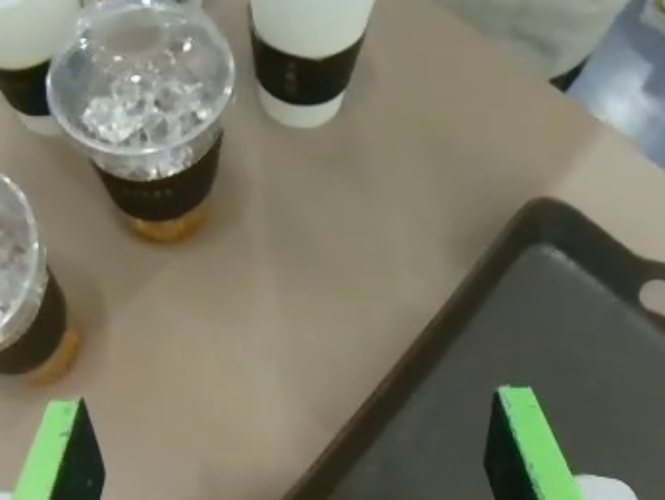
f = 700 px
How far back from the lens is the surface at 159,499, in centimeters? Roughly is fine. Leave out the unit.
39

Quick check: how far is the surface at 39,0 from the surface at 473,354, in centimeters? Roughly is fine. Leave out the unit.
33

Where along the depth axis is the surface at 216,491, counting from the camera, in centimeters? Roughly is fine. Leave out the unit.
39

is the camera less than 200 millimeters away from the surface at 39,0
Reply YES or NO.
NO

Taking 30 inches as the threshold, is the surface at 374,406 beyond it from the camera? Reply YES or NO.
NO

